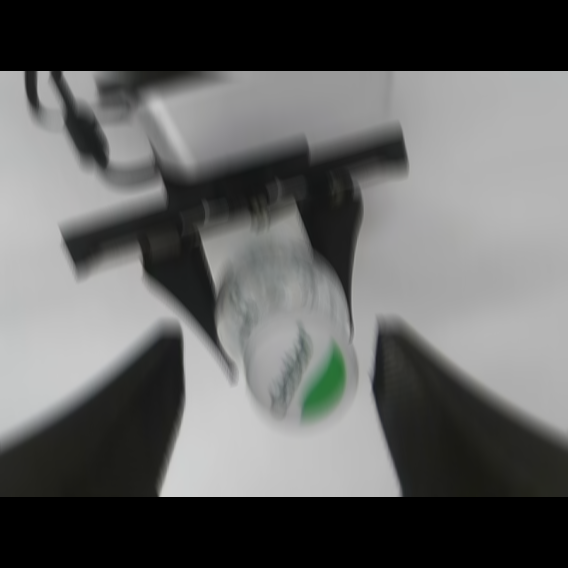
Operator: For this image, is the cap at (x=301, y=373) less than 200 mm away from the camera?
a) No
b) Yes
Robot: b)
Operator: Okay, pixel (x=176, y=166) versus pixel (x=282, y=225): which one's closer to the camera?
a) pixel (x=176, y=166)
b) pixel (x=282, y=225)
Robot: a)
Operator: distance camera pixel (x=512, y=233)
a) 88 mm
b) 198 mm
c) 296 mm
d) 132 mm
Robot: c)
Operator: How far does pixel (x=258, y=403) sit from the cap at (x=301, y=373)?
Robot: 15 mm.
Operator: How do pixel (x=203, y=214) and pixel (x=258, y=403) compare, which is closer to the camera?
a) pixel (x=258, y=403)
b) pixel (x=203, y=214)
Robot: a)
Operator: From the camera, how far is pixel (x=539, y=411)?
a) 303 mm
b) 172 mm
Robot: a)
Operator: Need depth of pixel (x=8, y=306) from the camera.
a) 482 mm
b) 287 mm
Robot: b)
